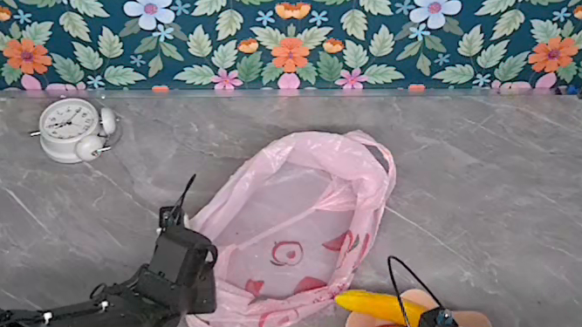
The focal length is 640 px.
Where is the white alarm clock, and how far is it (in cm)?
(71, 130), 111.9 cm
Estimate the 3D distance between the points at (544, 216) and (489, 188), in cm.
9.8
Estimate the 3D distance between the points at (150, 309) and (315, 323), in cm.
34.2
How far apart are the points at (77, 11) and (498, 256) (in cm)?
82.0
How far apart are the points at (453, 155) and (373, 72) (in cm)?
22.6
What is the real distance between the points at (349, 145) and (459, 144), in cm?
27.9
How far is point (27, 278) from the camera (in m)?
0.99
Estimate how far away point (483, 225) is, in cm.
105.1
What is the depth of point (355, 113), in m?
1.20
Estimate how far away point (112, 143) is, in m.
1.13
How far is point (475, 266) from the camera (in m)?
1.00
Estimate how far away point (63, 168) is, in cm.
112.3
